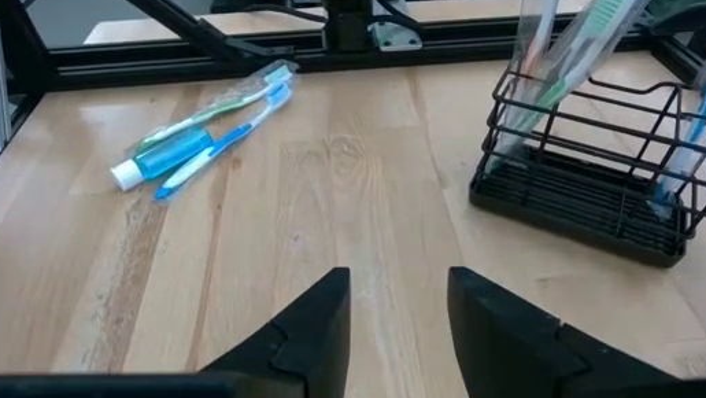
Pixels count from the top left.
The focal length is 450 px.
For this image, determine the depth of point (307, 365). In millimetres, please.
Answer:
60 mm
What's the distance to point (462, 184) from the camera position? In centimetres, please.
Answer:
38.2 cm
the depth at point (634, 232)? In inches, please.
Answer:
12.6 in
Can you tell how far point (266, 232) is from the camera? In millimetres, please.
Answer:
352 mm
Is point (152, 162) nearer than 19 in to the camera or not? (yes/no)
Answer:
Yes
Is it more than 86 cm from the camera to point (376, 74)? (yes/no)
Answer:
No
